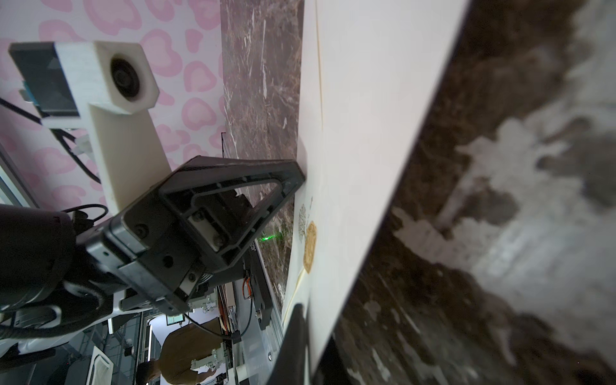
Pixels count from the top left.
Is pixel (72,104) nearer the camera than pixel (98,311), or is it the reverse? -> pixel (72,104)
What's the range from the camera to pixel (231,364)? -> 81mm
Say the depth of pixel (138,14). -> 368mm
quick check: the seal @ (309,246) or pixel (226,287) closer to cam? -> the seal @ (309,246)
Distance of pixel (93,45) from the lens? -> 101mm
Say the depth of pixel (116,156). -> 125mm
